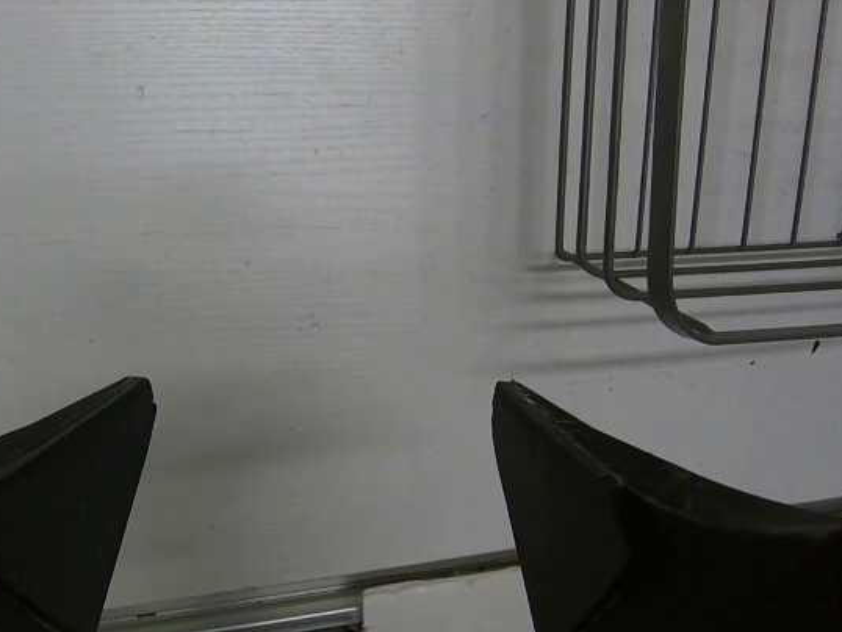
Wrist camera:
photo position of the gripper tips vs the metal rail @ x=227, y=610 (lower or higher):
higher
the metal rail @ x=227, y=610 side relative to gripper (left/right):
left
